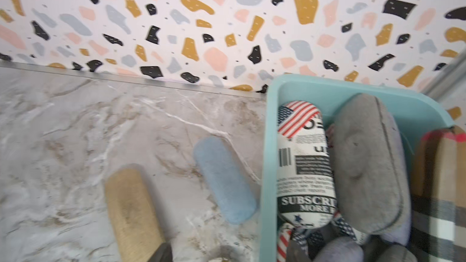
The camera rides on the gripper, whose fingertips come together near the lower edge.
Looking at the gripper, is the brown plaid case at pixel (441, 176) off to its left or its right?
right
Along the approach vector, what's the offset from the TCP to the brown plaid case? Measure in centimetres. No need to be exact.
10
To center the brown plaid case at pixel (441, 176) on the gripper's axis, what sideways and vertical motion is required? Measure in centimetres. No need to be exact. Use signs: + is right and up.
20, -3
